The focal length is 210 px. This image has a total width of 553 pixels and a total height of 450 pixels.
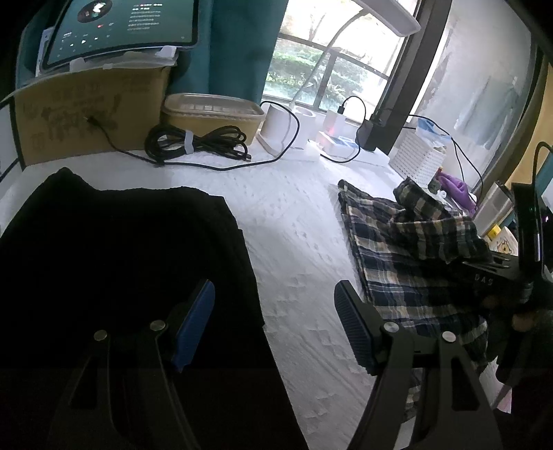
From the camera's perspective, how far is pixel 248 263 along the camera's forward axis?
0.165m

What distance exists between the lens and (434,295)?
183mm

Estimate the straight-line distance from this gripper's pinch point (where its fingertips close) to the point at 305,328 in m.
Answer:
0.049

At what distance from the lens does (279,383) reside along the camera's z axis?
0.107m

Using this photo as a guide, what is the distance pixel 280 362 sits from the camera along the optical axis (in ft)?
0.401

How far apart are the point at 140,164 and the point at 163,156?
0.106 ft

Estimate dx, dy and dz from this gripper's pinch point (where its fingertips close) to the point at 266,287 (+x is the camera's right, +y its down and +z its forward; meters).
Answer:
(-0.005, 0.011, 0.031)

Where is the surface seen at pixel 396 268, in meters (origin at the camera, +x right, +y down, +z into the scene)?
(0.135, 0.044, 0.202)

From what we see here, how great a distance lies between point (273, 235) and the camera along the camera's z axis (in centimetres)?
20.2

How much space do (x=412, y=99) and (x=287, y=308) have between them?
0.569 meters

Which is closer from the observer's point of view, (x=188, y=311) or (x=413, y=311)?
(x=188, y=311)

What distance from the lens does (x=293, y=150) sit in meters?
0.330

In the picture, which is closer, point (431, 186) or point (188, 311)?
point (188, 311)

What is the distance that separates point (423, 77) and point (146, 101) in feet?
1.947

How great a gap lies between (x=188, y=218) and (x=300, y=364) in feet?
0.465

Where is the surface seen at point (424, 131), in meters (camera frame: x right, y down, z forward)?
(0.341, -0.219, 0.349)

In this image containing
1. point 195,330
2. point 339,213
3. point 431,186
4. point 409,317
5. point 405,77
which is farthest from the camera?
point 431,186

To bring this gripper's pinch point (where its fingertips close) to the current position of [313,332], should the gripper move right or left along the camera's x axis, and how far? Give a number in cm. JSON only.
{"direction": "right", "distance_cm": 3.1}

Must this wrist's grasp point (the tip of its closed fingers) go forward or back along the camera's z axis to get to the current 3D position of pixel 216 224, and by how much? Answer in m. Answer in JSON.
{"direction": "forward", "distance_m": 0.045}

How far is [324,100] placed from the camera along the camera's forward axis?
176.7 centimetres

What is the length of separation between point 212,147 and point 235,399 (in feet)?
0.928

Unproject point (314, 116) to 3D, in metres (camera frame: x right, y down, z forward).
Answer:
(0.073, -0.199, 0.337)

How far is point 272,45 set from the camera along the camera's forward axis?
0.255 m

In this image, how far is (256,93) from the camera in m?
0.327

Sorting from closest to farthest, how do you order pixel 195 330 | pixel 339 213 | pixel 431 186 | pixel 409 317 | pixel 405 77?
pixel 195 330 < pixel 409 317 < pixel 339 213 < pixel 405 77 < pixel 431 186

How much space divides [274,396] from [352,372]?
6.5cm

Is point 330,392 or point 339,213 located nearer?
point 330,392
